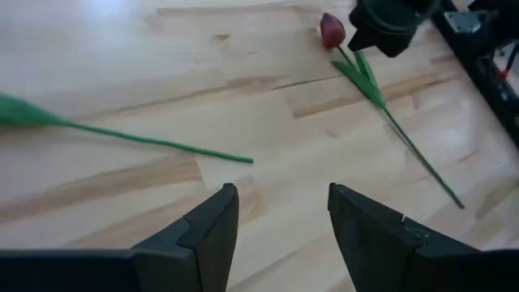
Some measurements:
To reach the red tulip at pixel column 332, row 27, the hand has to go right.
For alignment with the leaf at pixel column 366, row 88, the direction of travel is right.
The fingertips would draw level with the stem at pixel column 408, row 141 after a forward move of 0.266 metres.
To line the gripper up with the leaf at pixel column 366, row 88 in its own frame, it must move 0.008 metres up.
The stem at pixel column 408, row 141 is positioned to the gripper's right.
The along-axis distance from the fingertips to the leaf at pixel column 366, row 88 works out to 0.290 metres.
